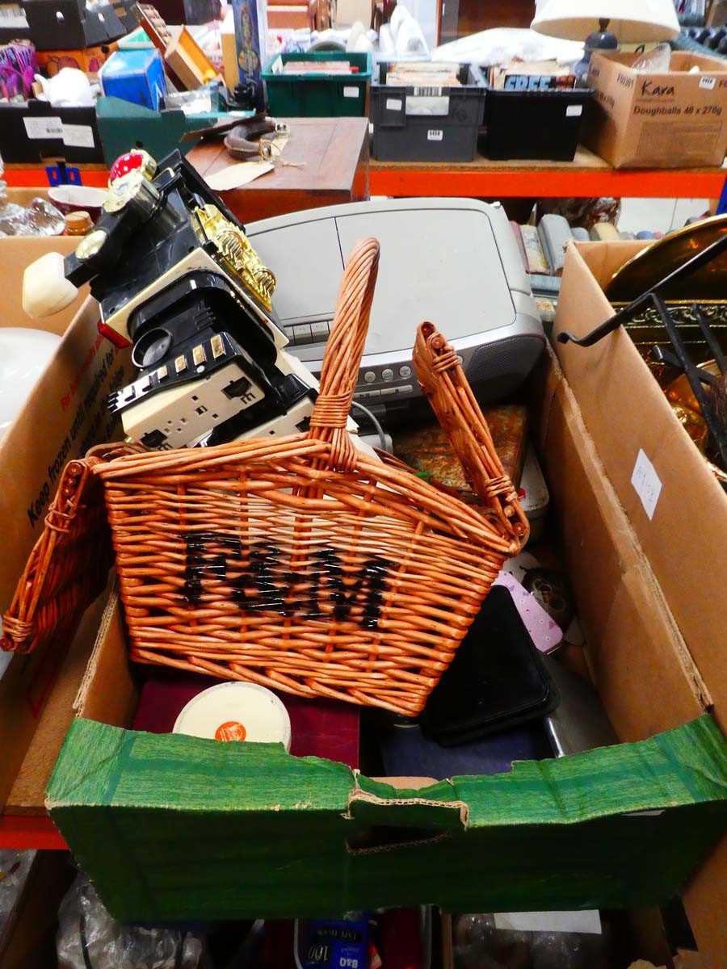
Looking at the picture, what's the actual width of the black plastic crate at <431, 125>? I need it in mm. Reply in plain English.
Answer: In reality, the black plastic crate at <431, 125> is 360 mm wide.
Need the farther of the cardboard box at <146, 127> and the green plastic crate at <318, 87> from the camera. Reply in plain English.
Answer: Between the cardboard box at <146, 127> and the green plastic crate at <318, 87>, the one lying at greater depth is the green plastic crate.
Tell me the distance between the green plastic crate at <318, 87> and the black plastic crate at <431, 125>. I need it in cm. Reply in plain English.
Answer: The 3D distance between the green plastic crate at <318, 87> and the black plastic crate at <431, 125> comes to 40.3 cm.
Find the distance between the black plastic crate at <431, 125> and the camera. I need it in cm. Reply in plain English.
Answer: The black plastic crate at <431, 125> is at a depth of 282.9 cm.
